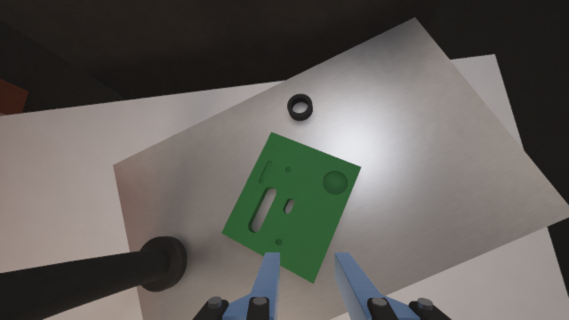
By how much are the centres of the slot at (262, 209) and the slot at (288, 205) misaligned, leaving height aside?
4.6 cm.
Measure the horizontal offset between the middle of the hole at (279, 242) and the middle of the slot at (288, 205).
5.9 cm.
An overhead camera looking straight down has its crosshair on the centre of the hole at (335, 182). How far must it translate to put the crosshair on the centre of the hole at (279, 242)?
13.3 cm.
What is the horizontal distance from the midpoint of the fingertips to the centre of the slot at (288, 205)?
7.6 cm.
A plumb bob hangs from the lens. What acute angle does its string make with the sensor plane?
72°.
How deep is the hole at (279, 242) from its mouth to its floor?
0.5 cm.
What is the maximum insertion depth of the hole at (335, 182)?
1.1 cm.
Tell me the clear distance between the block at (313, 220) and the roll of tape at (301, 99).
4.4 cm.
